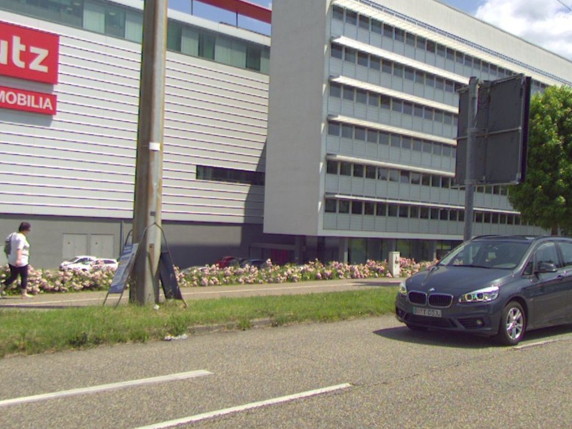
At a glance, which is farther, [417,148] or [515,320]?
[417,148]

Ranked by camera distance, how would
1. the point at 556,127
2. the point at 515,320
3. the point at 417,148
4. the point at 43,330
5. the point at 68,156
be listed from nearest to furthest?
1. the point at 43,330
2. the point at 515,320
3. the point at 556,127
4. the point at 68,156
5. the point at 417,148

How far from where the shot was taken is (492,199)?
74591mm

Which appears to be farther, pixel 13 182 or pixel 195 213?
pixel 195 213

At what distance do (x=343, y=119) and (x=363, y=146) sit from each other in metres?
3.66

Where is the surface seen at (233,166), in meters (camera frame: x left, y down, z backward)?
(6.08, -5.29, -69.61)

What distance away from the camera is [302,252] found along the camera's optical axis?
3044 inches

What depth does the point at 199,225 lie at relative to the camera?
66.8 meters

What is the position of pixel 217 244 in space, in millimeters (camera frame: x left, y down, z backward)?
(7746, 3296, -68441)

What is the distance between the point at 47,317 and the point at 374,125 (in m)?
52.9

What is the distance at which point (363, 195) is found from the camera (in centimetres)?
5697

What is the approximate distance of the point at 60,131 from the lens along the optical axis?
56.0 metres

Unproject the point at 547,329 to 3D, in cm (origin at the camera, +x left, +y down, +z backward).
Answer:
(-425, 180, -1028)

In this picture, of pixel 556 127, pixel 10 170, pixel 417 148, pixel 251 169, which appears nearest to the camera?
pixel 556 127

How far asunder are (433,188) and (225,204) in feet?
74.2

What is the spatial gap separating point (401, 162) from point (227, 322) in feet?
180

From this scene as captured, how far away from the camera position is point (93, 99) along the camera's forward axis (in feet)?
191

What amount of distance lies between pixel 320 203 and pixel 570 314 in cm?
4530

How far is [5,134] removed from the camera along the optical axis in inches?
2074

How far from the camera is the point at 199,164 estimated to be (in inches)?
2649

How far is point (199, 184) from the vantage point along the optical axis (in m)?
66.5

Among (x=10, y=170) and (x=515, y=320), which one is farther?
(x=10, y=170)

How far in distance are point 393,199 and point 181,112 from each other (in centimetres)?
2374
